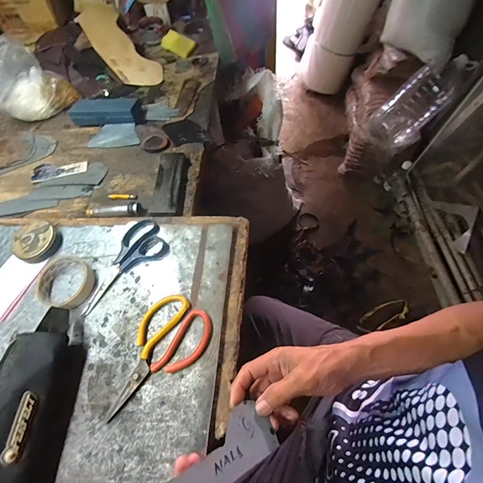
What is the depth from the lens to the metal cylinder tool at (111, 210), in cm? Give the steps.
Edges: (86, 212), (142, 208)
Physical size parallel to the image plane ≈ 10.6 cm
Size in pixels = √((142 − 86)² + (212 − 208)²) = 56 px
Focal length ≈ 310 px
Depth = focal length × physical size ÷ size in pixels = 310 × 10.6 ÷ 56 = 58.7 cm
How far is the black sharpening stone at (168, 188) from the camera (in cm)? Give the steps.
Edges: (173, 152), (163, 216)
Physical size parallel to the image plane ≈ 12.6 cm
Size in pixels = √((173 − 163)² + (216 − 152)²) = 65 px
Depth = focal length × physical size ÷ size in pixels = 310 × 12.6 ÷ 65 = 60.1 cm
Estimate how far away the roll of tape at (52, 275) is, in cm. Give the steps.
Edges: (36, 282), (96, 282)
Physical size parallel to the image plane ≈ 9.6 cm
Size in pixels = 96 − 36 = 60 px
Depth = focal length × physical size ÷ size in pixels = 310 × 9.6 ÷ 60 = 49.6 cm
